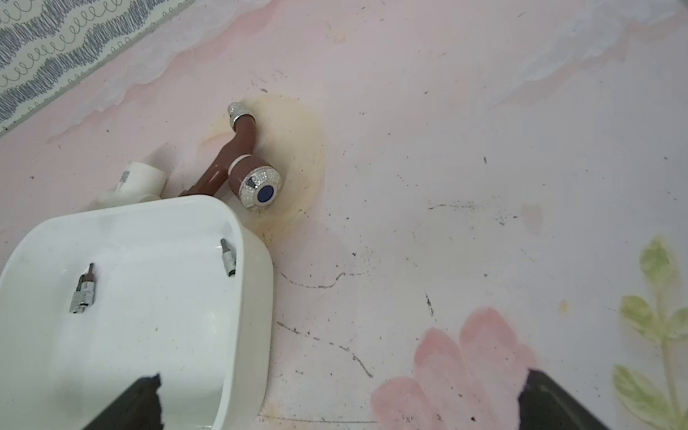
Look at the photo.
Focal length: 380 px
**Work out how far the spot at pixel (x=586, y=253) is from the camera's viewpoint.**
around 0.240 m

**Compute the depth of the spot at pixel (x=450, y=47) in camera coordinates.**
around 0.313 m

**How much larger is the depth of the spot at pixel (x=97, y=165) than that of the spot at pixel (x=290, y=80)?**
around 0.064 m

**How far into the scene is the spot at pixel (x=36, y=210), counting from the camera?**
around 0.440 m

**What's the range from the camera to the spot at pixel (x=413, y=86)?**
around 0.314 m

**Compute the depth of the spot at pixel (x=662, y=412) in camera coordinates.**
around 0.210 m

